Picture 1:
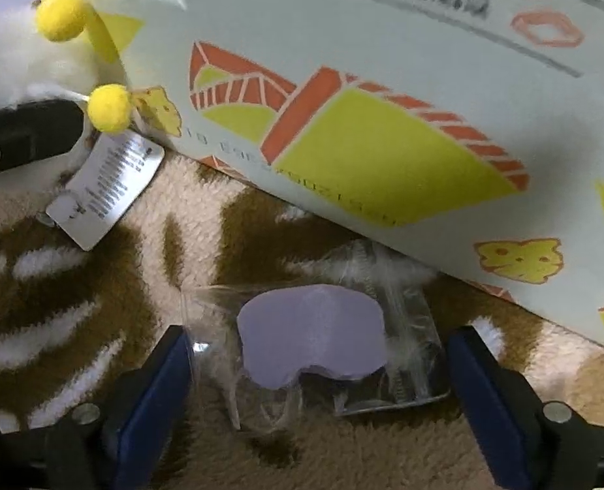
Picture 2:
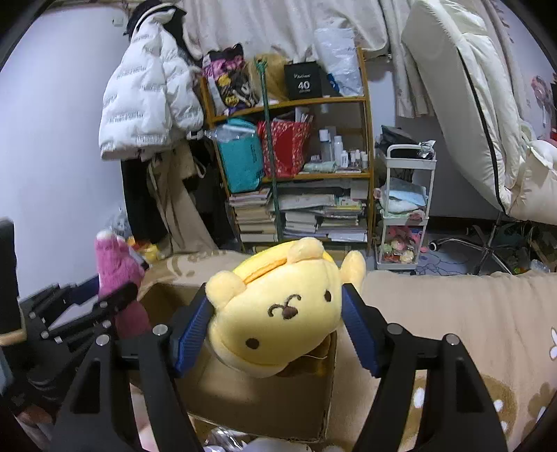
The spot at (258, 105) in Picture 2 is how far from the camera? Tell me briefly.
It's 82.6 cm away.
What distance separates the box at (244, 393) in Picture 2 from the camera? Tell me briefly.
The depth is 21.7 cm.
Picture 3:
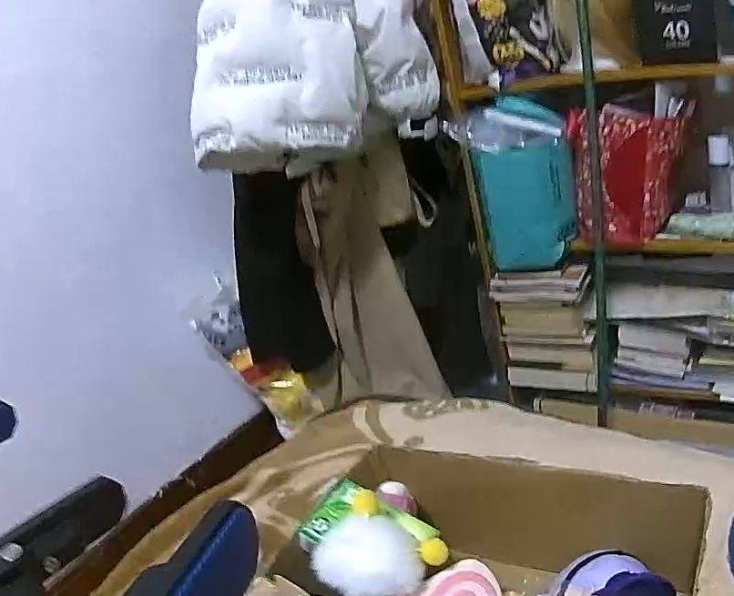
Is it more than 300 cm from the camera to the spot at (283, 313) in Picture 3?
No.
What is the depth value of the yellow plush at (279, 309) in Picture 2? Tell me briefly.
It's 9.4 cm away.
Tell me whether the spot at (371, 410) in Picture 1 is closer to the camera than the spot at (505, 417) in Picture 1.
No.
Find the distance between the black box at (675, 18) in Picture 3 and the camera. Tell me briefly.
Around 75.7 cm.
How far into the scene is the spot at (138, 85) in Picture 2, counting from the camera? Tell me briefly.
Roughly 52.3 cm.
